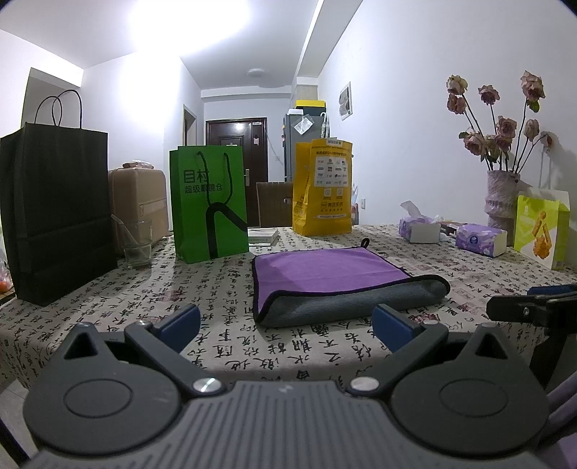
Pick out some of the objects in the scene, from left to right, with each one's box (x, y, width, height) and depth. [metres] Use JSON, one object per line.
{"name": "beige suitcase", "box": [108, 168, 61, 87], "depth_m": 0.592}
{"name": "clear glass cup", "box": [118, 219, 34, 49], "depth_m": 0.563}
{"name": "green paper bag", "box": [169, 146, 79, 117], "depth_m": 0.596}
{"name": "purple cloth mat", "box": [255, 247, 154, 65], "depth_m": 0.523}
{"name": "brown chair", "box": [256, 182, 37, 46], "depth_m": 1.580}
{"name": "gray refrigerator", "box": [284, 115, 39, 66], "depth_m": 3.314}
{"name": "yellow paper bag", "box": [293, 139, 59, 97], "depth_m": 0.808}
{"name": "dried pink rose", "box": [447, 93, 19, 21], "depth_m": 0.648}
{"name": "dried pink rose", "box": [447, 75, 21, 20], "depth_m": 0.627}
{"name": "purple tissue pack", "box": [455, 224, 52, 34], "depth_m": 0.558}
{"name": "dried pink rose", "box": [464, 133, 21, 23], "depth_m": 0.578}
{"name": "dried pink rose", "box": [478, 85, 22, 20], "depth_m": 0.490}
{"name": "white vase", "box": [484, 170, 36, 76], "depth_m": 0.626}
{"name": "dried pink rose", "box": [494, 134, 18, 18], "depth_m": 0.550}

